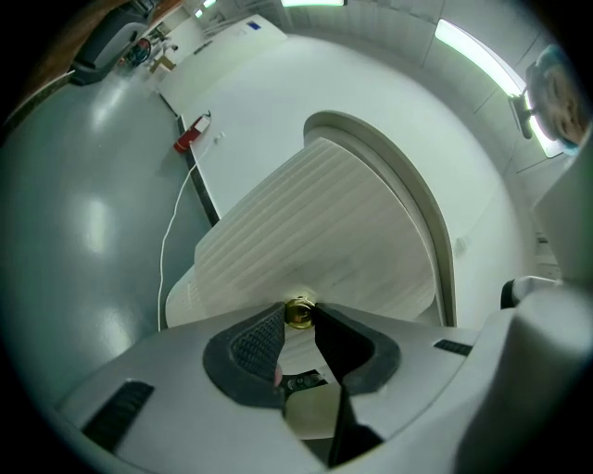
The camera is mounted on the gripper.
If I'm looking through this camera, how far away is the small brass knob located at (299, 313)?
Around 8.7 centimetres.

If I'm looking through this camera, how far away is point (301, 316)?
Around 8.7 centimetres.

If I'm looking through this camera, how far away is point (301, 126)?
Around 80.1 centimetres.

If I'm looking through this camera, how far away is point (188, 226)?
Around 72.3 centimetres.

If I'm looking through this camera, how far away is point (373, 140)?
Around 13.3 centimetres.

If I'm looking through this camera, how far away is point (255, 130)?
Around 87.6 centimetres.

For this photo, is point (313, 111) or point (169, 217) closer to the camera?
Pretty sure it's point (169, 217).

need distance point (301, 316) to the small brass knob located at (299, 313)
That's roughly 0.2 centimetres.

